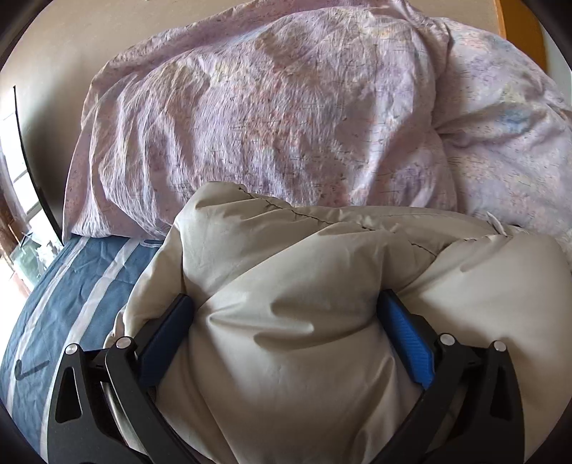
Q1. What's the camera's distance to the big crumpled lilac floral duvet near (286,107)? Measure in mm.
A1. About 164 millimeters

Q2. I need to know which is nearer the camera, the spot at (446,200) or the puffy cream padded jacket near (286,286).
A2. The puffy cream padded jacket near (286,286)

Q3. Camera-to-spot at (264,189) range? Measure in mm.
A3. About 188 millimeters

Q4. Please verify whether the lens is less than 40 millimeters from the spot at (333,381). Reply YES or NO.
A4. NO

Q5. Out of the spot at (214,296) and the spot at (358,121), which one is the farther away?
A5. The spot at (358,121)

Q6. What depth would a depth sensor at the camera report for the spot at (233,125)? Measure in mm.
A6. About 173 millimeters

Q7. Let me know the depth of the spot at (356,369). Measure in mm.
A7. About 78 millimeters

